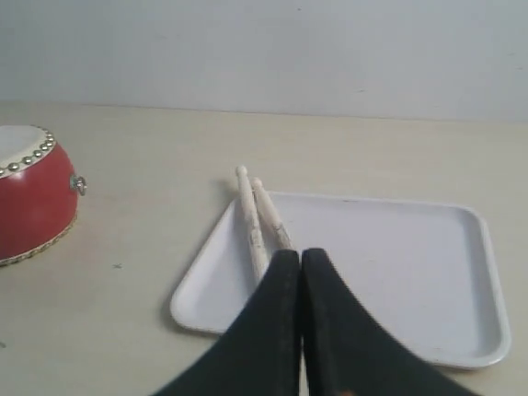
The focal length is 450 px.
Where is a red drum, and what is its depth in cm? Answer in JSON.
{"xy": [41, 186], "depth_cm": 43.9}
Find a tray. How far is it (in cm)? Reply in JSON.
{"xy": [416, 262], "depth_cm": 41.2}
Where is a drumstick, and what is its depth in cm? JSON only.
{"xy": [248, 203], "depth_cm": 49.1}
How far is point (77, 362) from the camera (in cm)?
34.1
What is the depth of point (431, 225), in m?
0.458
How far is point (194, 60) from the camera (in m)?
0.752
